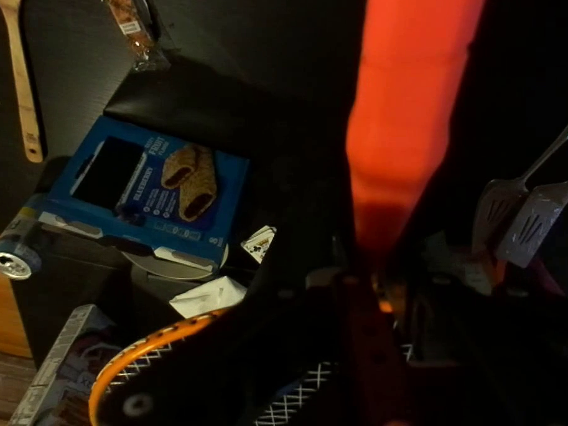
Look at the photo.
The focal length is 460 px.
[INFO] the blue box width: 20.7 cm
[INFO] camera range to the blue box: 55.8 cm
